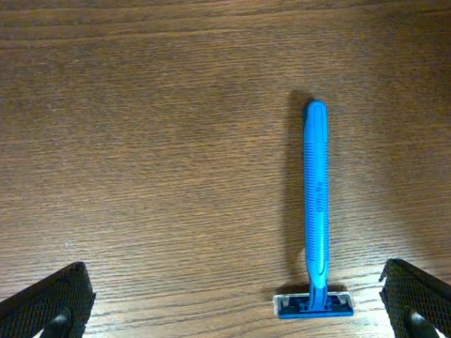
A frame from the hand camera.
- does the blue handle @ (316, 111) fall within 6.3 centimetres of gripper tips
- No.
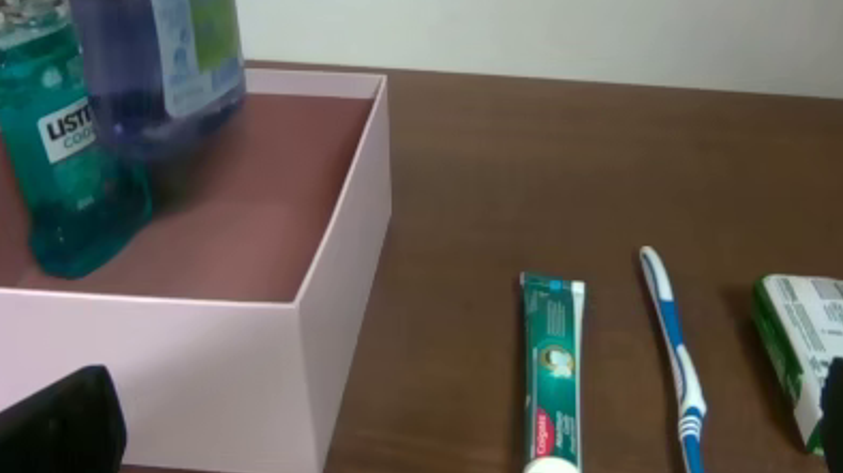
- does the toothpaste @ (553, 298) fall within 50 centimetres of gripper tips
- Yes.
